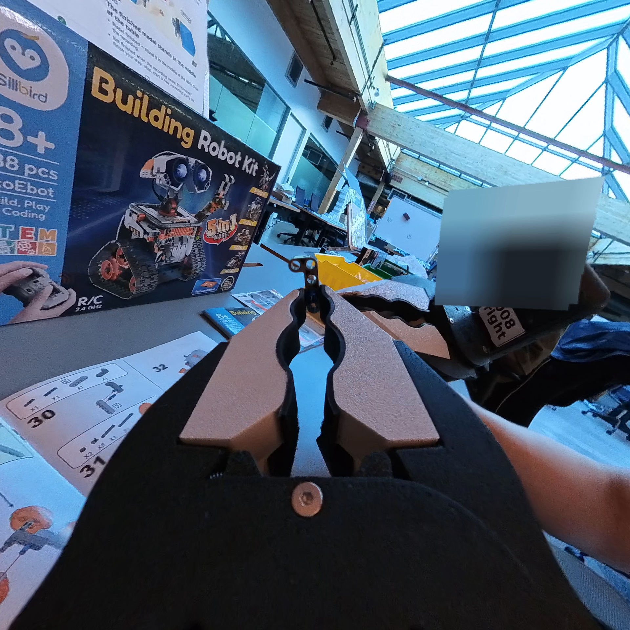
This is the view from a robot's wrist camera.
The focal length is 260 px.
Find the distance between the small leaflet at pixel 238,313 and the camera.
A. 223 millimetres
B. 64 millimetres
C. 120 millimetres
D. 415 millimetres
D.
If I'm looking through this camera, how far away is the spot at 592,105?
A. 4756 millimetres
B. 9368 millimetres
A.
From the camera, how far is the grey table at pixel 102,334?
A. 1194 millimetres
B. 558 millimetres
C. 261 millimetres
C.
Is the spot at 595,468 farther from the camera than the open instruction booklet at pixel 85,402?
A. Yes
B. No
A.
